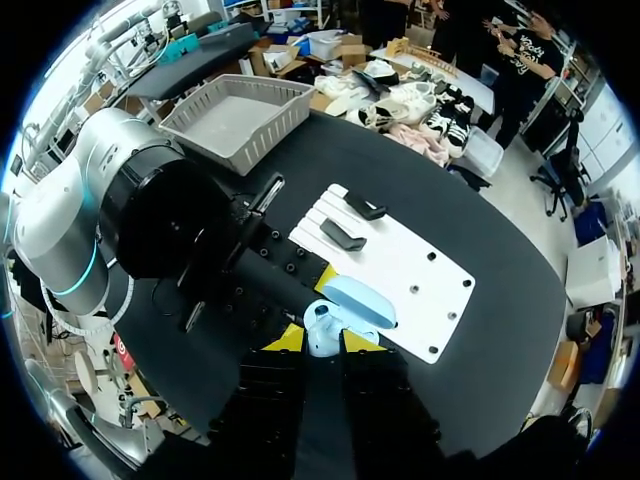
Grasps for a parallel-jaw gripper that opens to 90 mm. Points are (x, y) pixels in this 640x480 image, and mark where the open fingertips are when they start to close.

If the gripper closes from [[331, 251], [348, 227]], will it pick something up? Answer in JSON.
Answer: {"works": true}

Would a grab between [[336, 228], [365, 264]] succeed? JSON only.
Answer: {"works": false, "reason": "finger_hits_object"}

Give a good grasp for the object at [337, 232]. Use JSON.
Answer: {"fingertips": [[332, 251], [348, 229]]}

